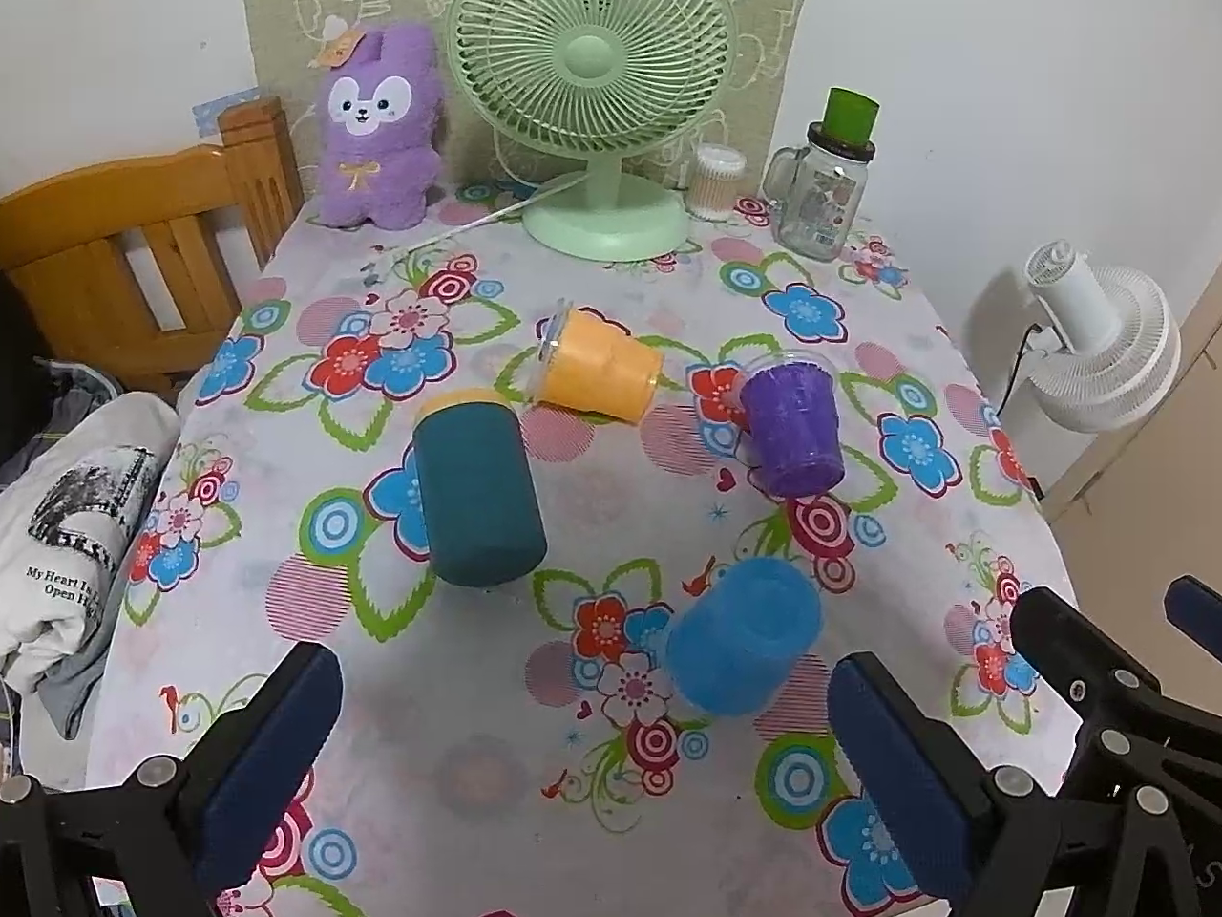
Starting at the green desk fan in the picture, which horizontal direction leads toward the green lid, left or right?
Right.
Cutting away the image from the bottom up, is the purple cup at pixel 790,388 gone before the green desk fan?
Yes.
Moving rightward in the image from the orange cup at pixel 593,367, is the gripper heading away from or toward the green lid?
Toward.
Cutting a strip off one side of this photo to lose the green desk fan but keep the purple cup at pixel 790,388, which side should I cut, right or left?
Left.
